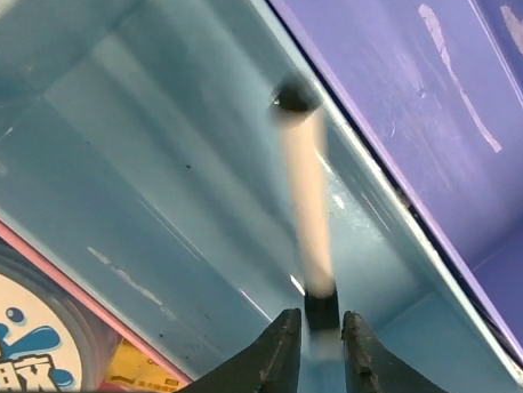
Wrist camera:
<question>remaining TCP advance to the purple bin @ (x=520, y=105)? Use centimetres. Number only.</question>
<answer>7.9</answer>
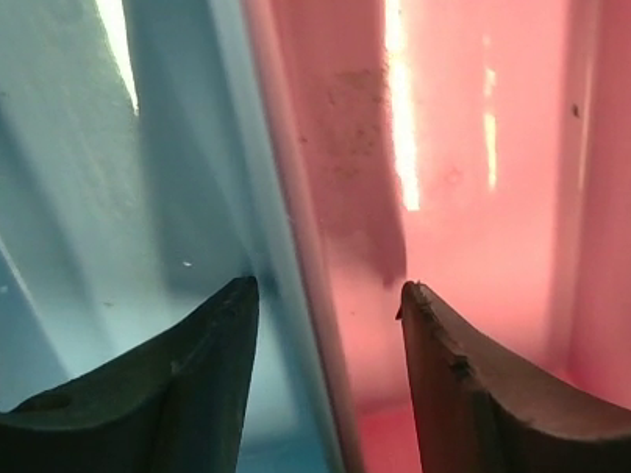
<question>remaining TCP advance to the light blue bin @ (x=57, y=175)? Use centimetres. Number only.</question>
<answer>0.7</answer>
